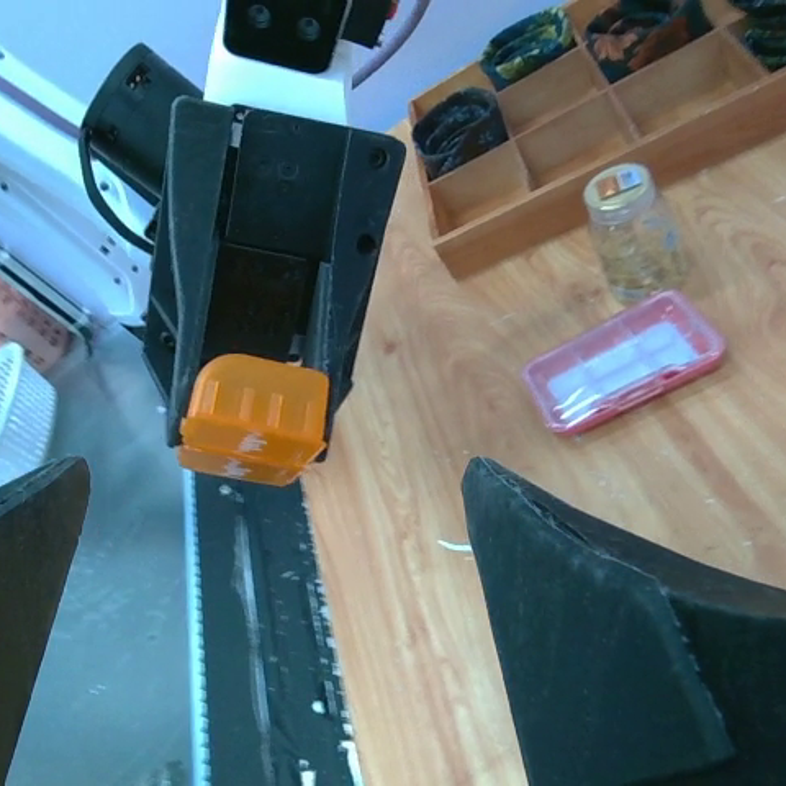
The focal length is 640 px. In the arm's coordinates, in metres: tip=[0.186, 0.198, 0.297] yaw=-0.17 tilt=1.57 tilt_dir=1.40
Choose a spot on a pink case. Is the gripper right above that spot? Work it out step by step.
Pink case: pixel (657, 344)
Going straight down, the gripper lands at: (574, 723)
Error right in the picture ~ 0.115 m
Error up in the picture ~ 0.212 m
Picture right, in the arm's axes = (cos(yaw), sin(yaw)) = (cos(-0.17), sin(-0.17)) = (0.986, -0.169)
Picture up, in the arm's axes = (-sin(yaw), cos(yaw)) = (0.169, 0.986)
Move = error right * picture right + error up * picture up = 0.115 * (0.986, -0.169) + 0.212 * (0.169, 0.986) = (0.149, 0.190) m
Goal = tip + move = (0.186, 0.198) + (0.149, 0.190) = (0.335, 0.388) m
Length of the move = sqrt(0.149**2 + 0.190**2) = 0.241 m
Lined up (within 0.02 m)? 0.241 >= 0.02, so no
